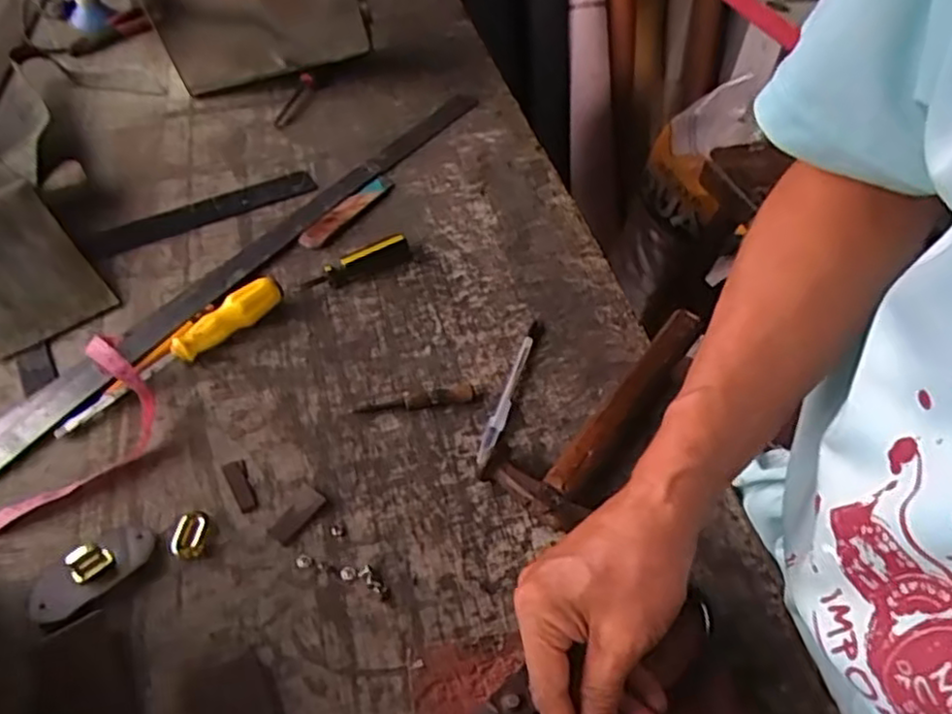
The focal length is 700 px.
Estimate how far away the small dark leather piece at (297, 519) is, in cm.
48.1
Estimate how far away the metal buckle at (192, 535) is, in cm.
46.8
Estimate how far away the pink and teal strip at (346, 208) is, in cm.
70.5
